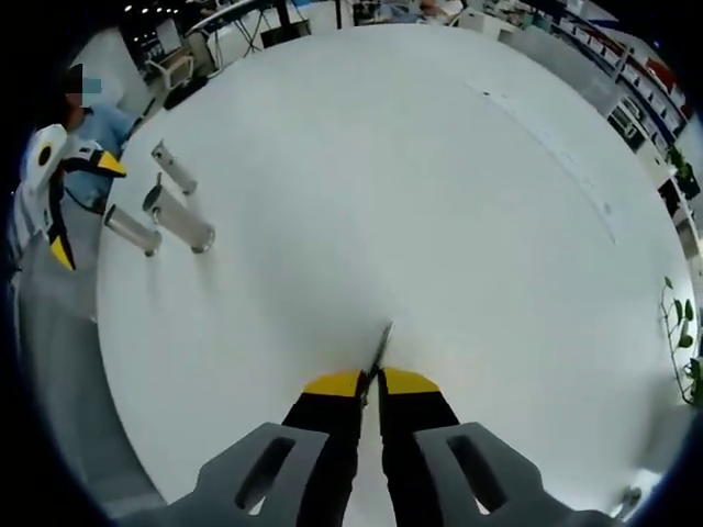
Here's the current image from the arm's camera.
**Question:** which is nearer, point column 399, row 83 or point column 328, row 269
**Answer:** Point column 328, row 269.

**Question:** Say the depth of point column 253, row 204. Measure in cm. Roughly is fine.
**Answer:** 16 cm.

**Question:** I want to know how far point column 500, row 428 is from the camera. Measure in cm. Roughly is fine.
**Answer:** 10 cm.

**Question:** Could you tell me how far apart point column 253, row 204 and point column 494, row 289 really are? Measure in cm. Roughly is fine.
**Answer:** 18 cm.

